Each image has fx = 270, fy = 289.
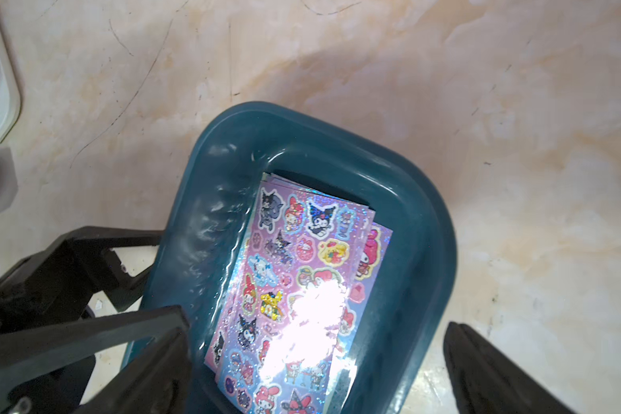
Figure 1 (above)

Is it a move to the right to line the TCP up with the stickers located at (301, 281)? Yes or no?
no
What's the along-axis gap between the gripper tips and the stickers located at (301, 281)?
It's 3.4in.
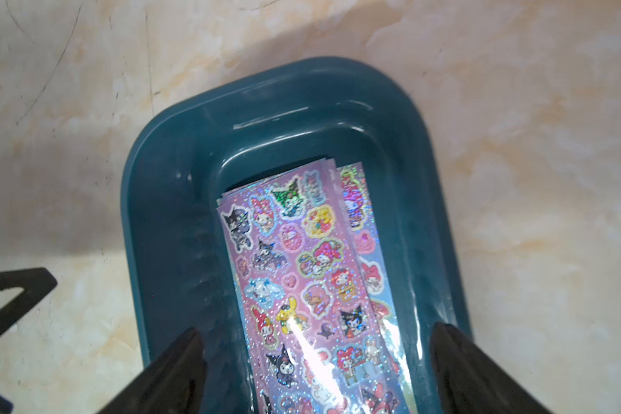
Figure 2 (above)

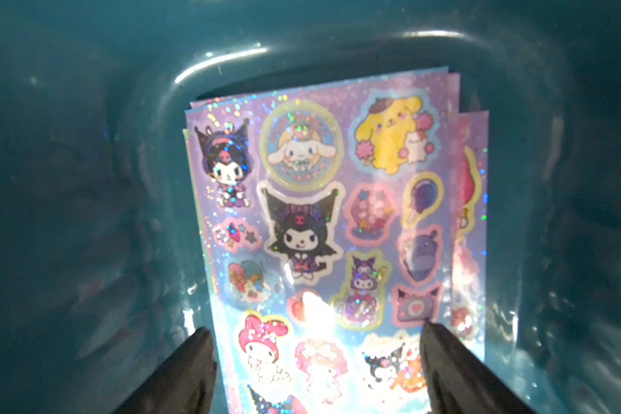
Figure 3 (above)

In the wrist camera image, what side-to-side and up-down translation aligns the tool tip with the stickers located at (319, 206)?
0.0in to the left and 1.7in up in the gripper's own frame.
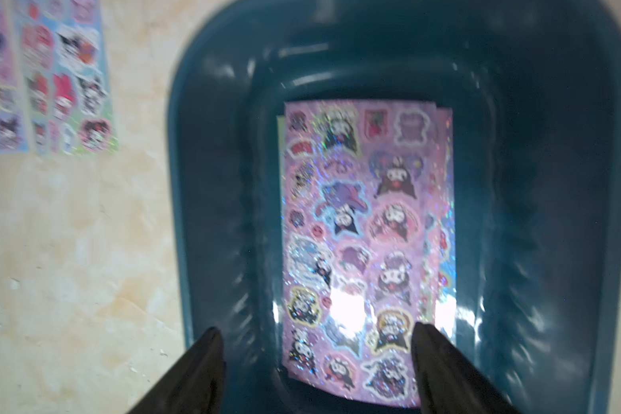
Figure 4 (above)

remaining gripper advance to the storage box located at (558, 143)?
About 1.3in.
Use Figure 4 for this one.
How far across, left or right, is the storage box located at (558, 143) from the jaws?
Around 3.4in to the right.
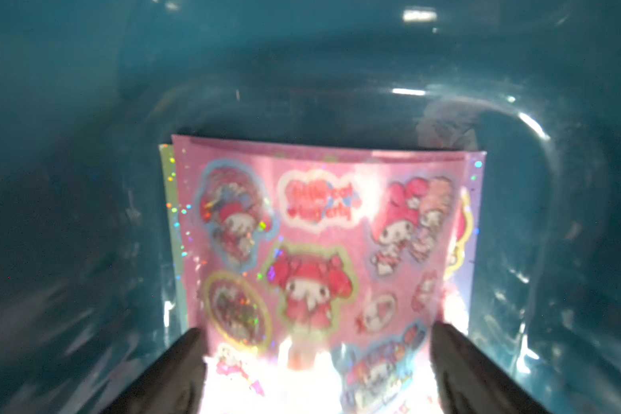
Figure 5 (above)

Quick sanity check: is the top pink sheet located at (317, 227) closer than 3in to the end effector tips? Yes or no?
yes
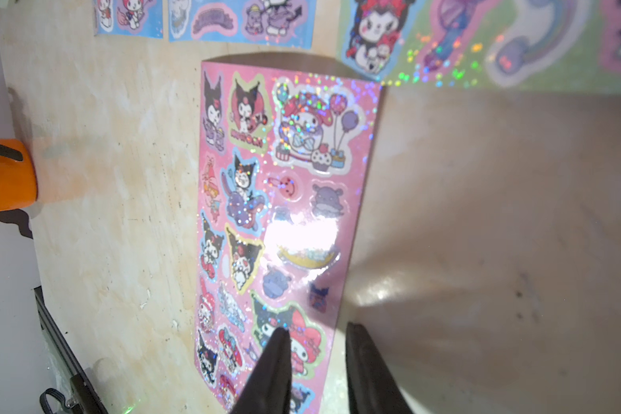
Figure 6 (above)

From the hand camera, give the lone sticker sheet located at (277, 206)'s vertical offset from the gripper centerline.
Jog 1.4in up.
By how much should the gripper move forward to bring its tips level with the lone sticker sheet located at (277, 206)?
That'd be 1.1in.
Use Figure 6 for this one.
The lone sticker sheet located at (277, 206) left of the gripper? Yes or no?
yes
